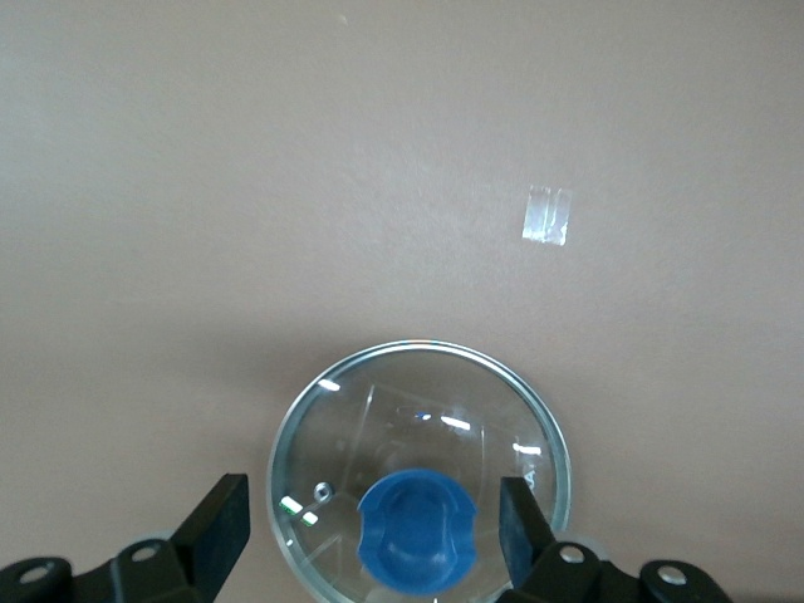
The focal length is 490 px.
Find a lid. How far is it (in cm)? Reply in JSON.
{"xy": [395, 449], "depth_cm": 27.7}
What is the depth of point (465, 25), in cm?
26.7
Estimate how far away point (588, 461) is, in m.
0.276
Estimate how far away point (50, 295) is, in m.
0.280
